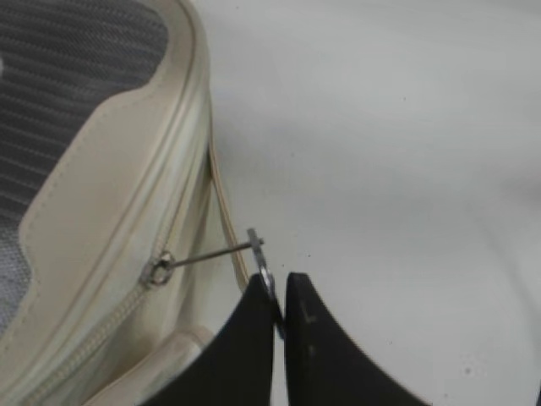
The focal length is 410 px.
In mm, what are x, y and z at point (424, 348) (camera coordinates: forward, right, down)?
(224, 82, 85)

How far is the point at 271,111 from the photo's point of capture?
0.982 ft

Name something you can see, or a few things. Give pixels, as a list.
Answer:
- zipper (156, 271)

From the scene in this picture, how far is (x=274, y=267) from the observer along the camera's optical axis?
247 millimetres

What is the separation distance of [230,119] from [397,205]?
0.423 ft

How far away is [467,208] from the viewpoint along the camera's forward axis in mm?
260

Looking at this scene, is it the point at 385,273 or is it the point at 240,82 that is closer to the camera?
the point at 385,273

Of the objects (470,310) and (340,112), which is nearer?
(470,310)

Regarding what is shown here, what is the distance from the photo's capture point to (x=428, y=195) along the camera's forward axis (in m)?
0.265

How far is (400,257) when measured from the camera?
0.247 meters

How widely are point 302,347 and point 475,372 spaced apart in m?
0.181

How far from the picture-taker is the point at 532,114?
0.291 m

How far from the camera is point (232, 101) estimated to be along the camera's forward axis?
30.4 cm

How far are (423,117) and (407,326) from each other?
0.144 meters

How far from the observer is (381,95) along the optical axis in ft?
0.991

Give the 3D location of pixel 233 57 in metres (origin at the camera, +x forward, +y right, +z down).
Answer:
(0.323, -0.029, -0.102)

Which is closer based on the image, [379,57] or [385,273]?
[385,273]

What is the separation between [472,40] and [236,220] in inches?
9.09
